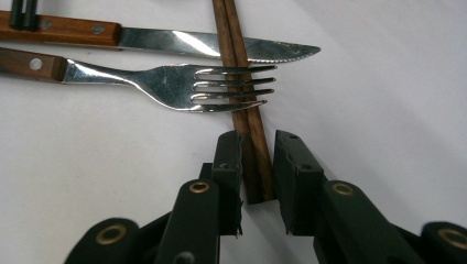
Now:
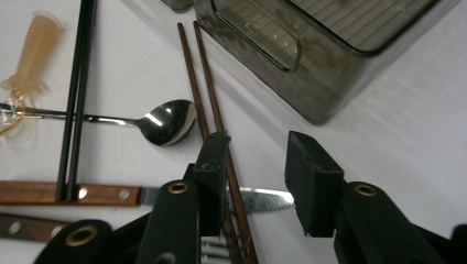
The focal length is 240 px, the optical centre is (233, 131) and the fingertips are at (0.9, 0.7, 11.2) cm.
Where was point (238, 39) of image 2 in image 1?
out of view
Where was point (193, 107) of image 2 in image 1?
out of view
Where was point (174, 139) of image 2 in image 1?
out of view
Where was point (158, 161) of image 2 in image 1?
[142, 5]
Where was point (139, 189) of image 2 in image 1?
[116, 26]
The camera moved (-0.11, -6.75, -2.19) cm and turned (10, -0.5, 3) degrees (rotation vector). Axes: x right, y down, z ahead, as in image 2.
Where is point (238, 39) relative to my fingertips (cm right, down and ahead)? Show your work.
Same point in image 1: out of view, so can't triangulate
Depth by eye ~ 18.2 cm
Right of the camera = (x - centre x) * depth / focal length = (238 - 233) * 18.2 / 240 = 0.4 cm
Down from the camera = (y - centre y) * depth / focal length = (39 - 131) * 18.2 / 240 = -7.0 cm
From the fingertips = (right, down, depth) - fingertips = (0.4, -7.0, 18.2) - (0.9, 0.7, 11.2) = (-0.5, -7.7, 7.0) cm
Would closing now pinch that exact spot? no
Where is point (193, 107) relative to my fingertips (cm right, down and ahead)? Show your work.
Same point in image 1: out of view, so can't triangulate
Depth by eye ~ 16.6 cm
Right of the camera = (x - centre x) * depth / focal length = (193 - 233) * 16.6 / 240 = -2.8 cm
Down from the camera = (y - centre y) * depth / focal length = (107 - 131) * 16.6 / 240 = -1.7 cm
From the fingertips = (right, down, depth) - fingertips = (-2.8, -1.7, 16.6) - (0.9, 0.7, 11.2) = (-3.7, -2.4, 5.4) cm
Would closing now pinch that exact spot? no
